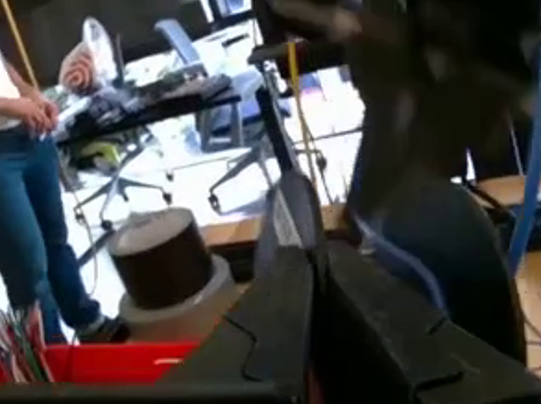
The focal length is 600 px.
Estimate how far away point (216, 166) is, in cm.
352.3
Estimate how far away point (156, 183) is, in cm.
362.0
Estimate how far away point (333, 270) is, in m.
0.090
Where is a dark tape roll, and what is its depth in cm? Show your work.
Pixel: (159, 253)
Endpoints: (120, 274), (202, 240)
Span in the image = sqrt((202 - 120)^2 + (274 - 240)^2) = 89 px
Physical span: about 9.7 cm
Depth = focal length * physical span / span in the image = 600 * 9.7 / 89 = 65.4 cm
